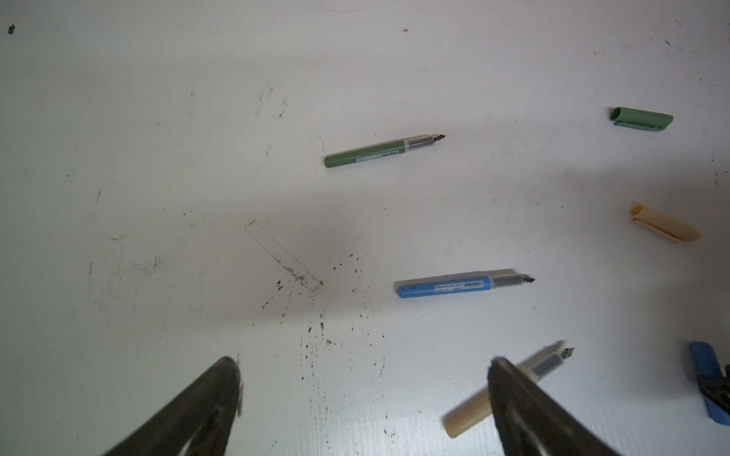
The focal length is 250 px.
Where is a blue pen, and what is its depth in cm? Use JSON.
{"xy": [475, 284], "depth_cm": 21.9}
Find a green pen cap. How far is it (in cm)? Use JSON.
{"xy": [647, 121], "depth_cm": 26.7}
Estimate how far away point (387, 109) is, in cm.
26.9
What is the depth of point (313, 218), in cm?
23.8
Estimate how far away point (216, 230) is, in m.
0.232
